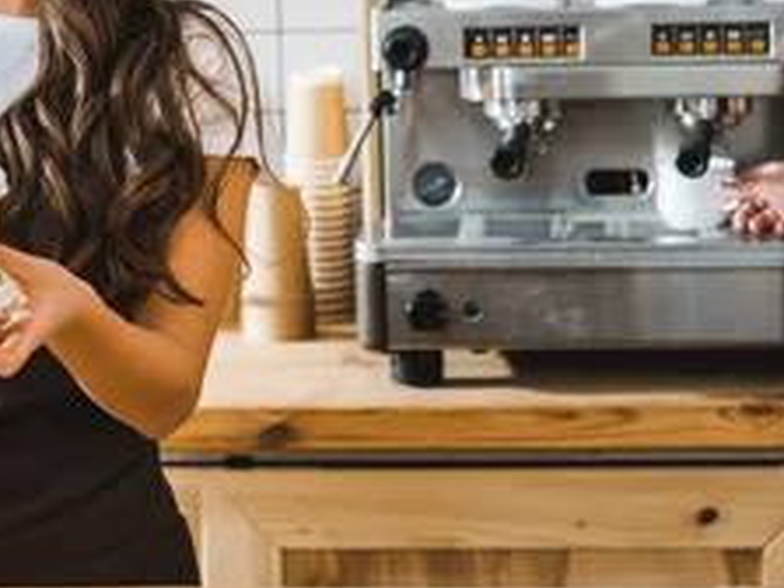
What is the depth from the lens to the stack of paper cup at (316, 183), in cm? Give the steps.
Edges: (321, 69), (321, 331)
True span across the view ≈ 33.3 cm
Span in the image = 331 − 69 = 262 px
Focal length ≈ 2190 px
Depth = focal length × true span ÷ span in the image = 2190 × 33.3 ÷ 262 = 278.3 cm
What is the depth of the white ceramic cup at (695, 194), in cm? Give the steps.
Edges: (653, 201), (733, 202)
True span across the view ≈ 8.9 cm
Span in the image = √((733 − 653)² + (202 − 201)²) = 80 px
Depth = focal length × true span ÷ span in the image = 2190 × 8.9 ÷ 80 = 243.6 cm
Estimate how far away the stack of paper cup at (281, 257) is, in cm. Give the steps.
Edges: (268, 175), (276, 342)
True span across the view ≈ 20.3 cm
Span in the image = √((276 − 268)² + (342 − 175)²) = 167 px
Depth = focal length × true span ÷ span in the image = 2190 × 20.3 ÷ 167 = 266.2 cm
